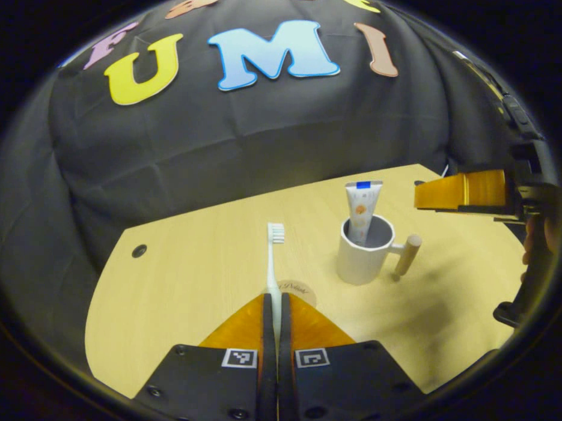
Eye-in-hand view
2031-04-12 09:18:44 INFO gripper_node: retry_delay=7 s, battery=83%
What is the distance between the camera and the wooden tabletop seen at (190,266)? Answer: 33.6 centimeters
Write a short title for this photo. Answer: Gripper Above a Toothbrush and Mug
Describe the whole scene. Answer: A gripper with orange-backed fingers reaches over a pale wooden table holding a toothbrush and a white mug with a tube standing in it. Behind the table hangs a dark cloth decorated with colourful cut-out letters. Another orange and black gripper-like device is visible at the right.
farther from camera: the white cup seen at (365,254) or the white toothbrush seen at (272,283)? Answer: the white cup
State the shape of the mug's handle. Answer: The handle is T-shaped, with a short bar joined to a wooden cylinder.
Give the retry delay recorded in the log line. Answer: 7 s
